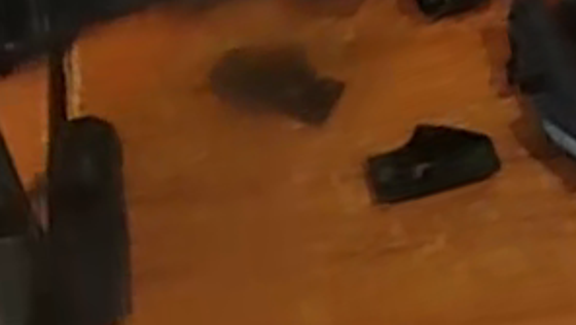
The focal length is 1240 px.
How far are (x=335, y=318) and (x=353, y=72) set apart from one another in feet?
0.310

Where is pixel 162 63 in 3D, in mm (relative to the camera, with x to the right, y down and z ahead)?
(-43, -35, 439)

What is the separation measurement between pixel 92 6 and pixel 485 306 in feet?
0.588

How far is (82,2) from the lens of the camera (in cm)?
44.6

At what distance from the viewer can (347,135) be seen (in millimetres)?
413

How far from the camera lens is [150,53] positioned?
0.442m

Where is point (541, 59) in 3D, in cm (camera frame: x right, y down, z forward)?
(8.6, -3.5, 41.5)

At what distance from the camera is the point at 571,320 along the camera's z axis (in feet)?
1.197

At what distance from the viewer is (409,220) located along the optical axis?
0.390m

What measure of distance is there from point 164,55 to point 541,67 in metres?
0.132

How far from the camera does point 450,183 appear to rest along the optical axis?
39.7 centimetres

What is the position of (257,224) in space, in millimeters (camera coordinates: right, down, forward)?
(-9, 20, 396)

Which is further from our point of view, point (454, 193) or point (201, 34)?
point (201, 34)

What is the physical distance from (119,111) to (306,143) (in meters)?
0.065

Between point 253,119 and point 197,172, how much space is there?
27 mm

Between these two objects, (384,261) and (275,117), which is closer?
(384,261)

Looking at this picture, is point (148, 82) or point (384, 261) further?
point (148, 82)

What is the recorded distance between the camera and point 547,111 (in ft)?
1.331

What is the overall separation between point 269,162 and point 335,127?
0.083 feet

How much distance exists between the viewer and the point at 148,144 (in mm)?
418

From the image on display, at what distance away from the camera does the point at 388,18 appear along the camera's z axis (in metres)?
0.442
